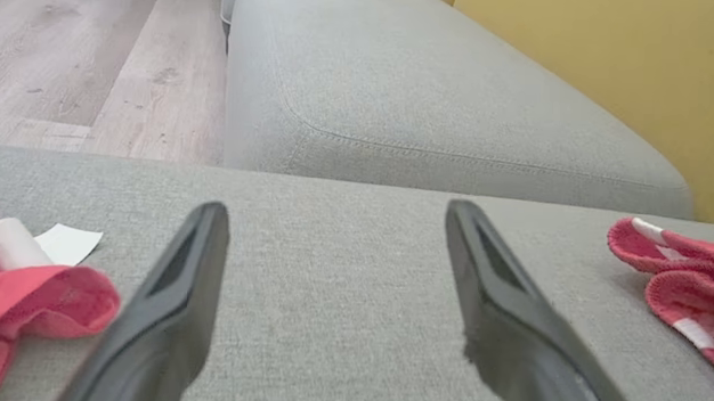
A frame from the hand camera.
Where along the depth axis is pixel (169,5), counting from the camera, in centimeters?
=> 204.0 cm
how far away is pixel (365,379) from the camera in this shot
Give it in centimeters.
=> 22.5 cm
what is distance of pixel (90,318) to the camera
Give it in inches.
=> 8.1 in
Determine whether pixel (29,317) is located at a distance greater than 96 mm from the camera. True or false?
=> true
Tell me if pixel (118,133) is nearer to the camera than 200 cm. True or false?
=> true
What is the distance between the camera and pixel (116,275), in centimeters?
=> 24.0 cm
